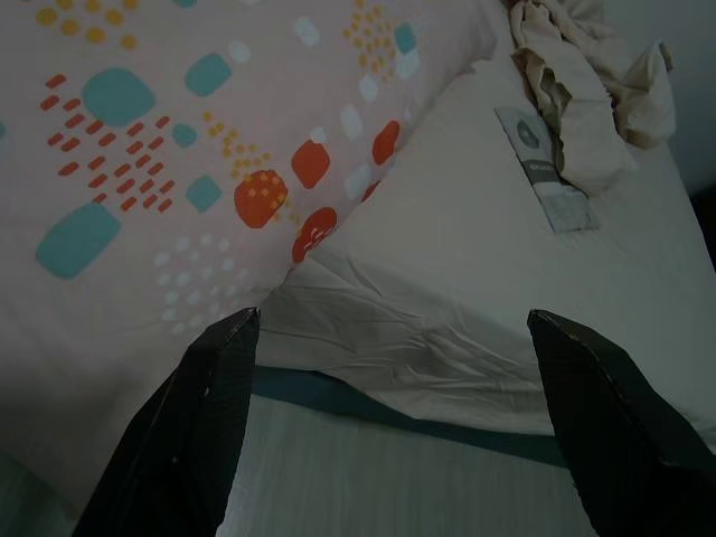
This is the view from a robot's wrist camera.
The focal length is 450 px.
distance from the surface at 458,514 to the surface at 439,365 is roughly 513 mm
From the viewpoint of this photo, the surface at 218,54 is 259 mm away.
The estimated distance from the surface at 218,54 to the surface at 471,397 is 521 mm.
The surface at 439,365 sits 539 mm from the camera.
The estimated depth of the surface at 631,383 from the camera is 76 mm.
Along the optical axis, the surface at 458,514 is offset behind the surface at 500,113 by 194 mm.
